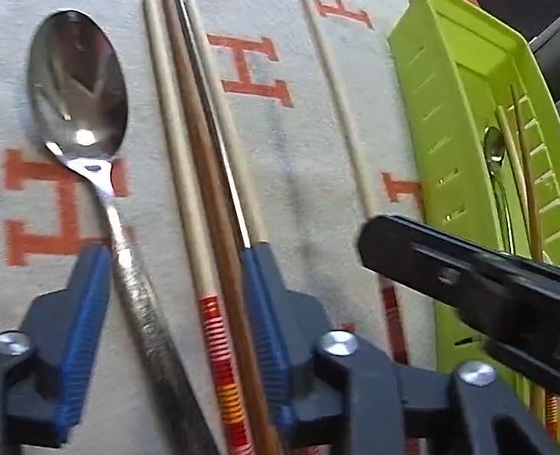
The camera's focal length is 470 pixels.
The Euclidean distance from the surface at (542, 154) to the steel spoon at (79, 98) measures 287 millimetres.
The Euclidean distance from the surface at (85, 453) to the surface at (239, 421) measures 53 millimetres.
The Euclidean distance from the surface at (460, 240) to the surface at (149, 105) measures 133 millimetres.
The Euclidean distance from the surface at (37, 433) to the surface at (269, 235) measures 136 millimetres.
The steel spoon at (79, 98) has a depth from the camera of 154 millimetres.
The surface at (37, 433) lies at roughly 64 millimetres from the camera.
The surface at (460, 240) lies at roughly 145 millimetres from the camera.
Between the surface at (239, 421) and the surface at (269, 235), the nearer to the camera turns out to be the surface at (239, 421).
